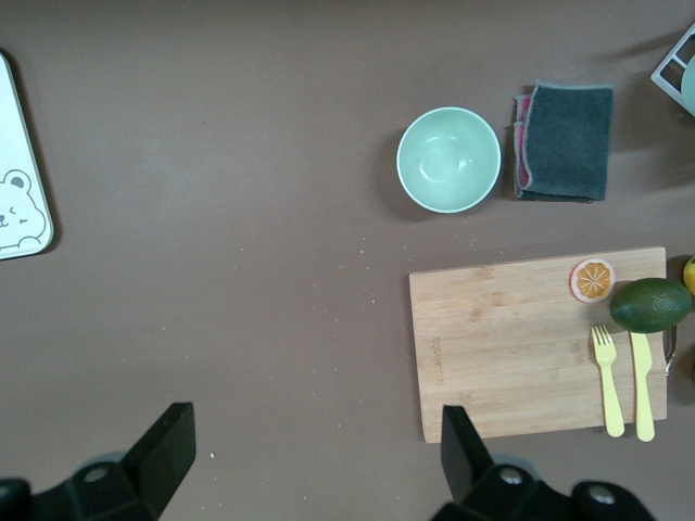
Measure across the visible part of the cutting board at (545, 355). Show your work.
Real span ≈ 23.8 cm
Endpoints: (536, 259), (553, 430)
Span in the image = sqrt((553 - 536)^2 + (430 - 259)^2) = 172 px
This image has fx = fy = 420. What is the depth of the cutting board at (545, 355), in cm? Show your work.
Distance from the camera = focal length * real span / span in the image = 420 * 23.8 / 172 = 58.1 cm
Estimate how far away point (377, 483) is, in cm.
60.2
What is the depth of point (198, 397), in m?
0.589
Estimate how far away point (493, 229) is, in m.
0.548
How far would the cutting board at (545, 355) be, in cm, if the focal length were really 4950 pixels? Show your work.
Distance from the camera = focal length * real span / span in the image = 4950 * 23.8 / 172 = 684.9 cm
